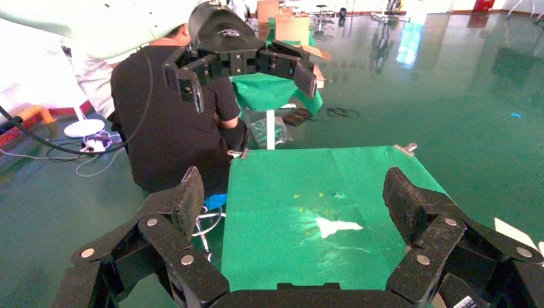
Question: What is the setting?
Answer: Indoors, a large room with a shiny green floor

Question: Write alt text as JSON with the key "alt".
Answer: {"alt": "Black robot grippers around a green cloth-covered surface, with a seated person behind"}

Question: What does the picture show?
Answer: A robot gripper's black jaws face a green cloth-covered surface, with another black gripper above it and a person in dark clothes sitting behind.

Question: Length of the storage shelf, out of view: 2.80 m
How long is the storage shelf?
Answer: 2.80 m

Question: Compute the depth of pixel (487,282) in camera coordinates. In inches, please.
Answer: About 3.6 inches.

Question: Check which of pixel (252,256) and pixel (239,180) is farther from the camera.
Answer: Pixel (239,180).

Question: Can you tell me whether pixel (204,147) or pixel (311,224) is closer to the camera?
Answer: Pixel (311,224).

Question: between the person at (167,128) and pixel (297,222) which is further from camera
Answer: The person at (167,128).

